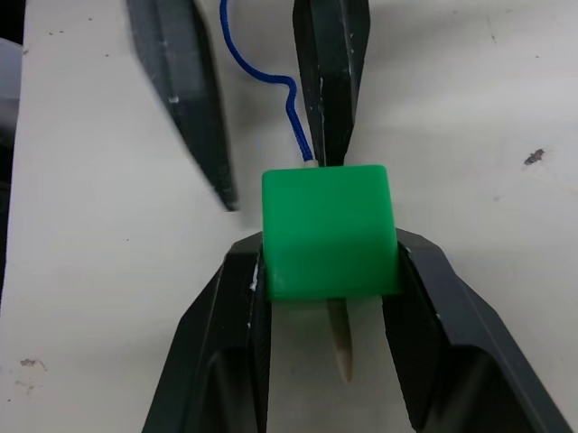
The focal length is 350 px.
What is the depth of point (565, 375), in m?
0.082
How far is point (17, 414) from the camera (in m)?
0.089
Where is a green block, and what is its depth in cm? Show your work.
Location: (330, 241)
Edges: (263, 236), (394, 229)
Apparent span = sqrt((394 - 263)^2 + (236 - 229)^2) = 131 px
Physical span: about 2.8 cm
Depth = focal length * physical span / apparent span = 350 * 2.8 / 131 = 7.5 cm
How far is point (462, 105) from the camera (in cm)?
10.8
